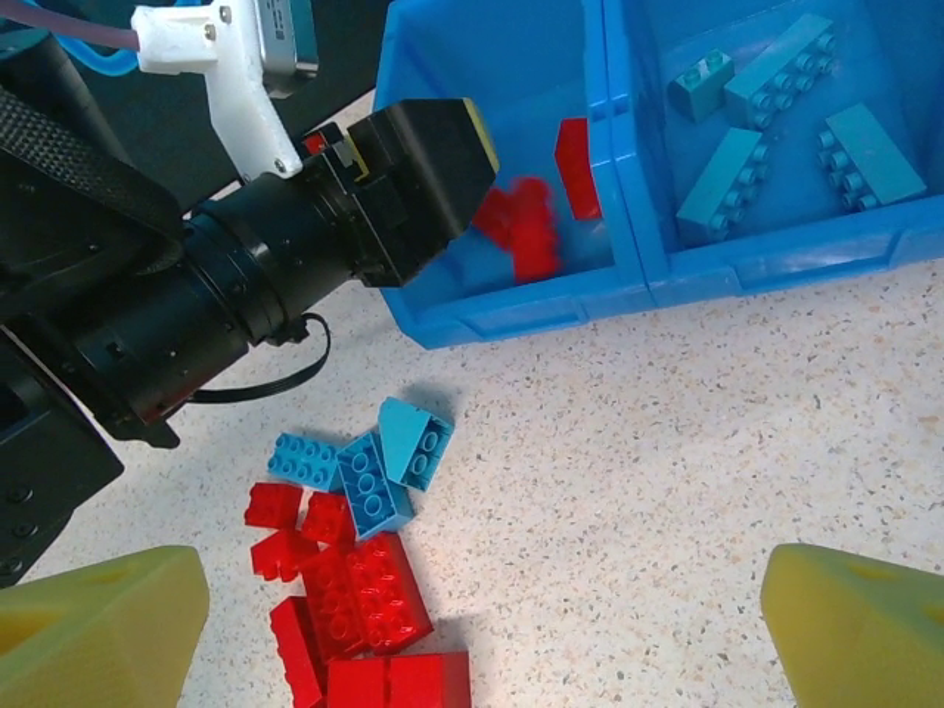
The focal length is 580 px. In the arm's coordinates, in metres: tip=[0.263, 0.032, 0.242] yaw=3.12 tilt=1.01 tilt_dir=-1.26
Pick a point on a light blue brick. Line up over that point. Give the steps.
Light blue brick: pixel (726, 188)
Going straight down, the gripper lands at: (701, 622)
Gap right in the picture ≈ 0.056 m
Gap up in the picture ≈ 0.218 m
Picture right, in the arm's axes = (cos(yaw), sin(yaw)) = (cos(3.12), sin(3.12)) = (-1.000, 0.022)
Picture up, in the arm's axes = (-sin(yaw), cos(yaw)) = (-0.022, -1.000)
Move = gap right × picture right + gap up × picture up = 0.056 × (-1.000, 0.022) + 0.218 × (-0.022, -1.000) = (-0.061, -0.217) m
New position = tip + move = (0.263, 0.032) + (-0.061, -0.217) = (0.202, -0.185) m
Distance to move = √((-0.061)² + (-0.217)²) = 0.225 m
Lined up before moving (within 0.02 m)? 0.225 ≥ 0.02, so no
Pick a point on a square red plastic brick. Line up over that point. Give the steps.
Square red plastic brick: pixel (273, 502)
Going straight down, the gripper lands at: (701, 622)
Gap right in the picture ≈ -0.273 m
Gap up in the picture ≈ 0.082 m
Picture right, in the arm's axes = (cos(yaw), sin(yaw)) = (cos(3.12), sin(3.12)) = (-1.000, 0.022)
Picture up, in the arm's axes = (-sin(yaw), cos(yaw)) = (-0.022, -1.000)
Move = gap right × picture right + gap up × picture up = -0.273 × (-1.000, 0.022) + 0.082 × (-0.022, -1.000) = (0.271, -0.088) m
New position = tip + move = (0.263, 0.032) + (0.271, -0.088) = (0.534, -0.056) m
Distance to move = √(0.271² + (-0.088)²) = 0.285 m
Lined up before moving (within 0.02 m)? 0.285 ≥ 0.02, so no
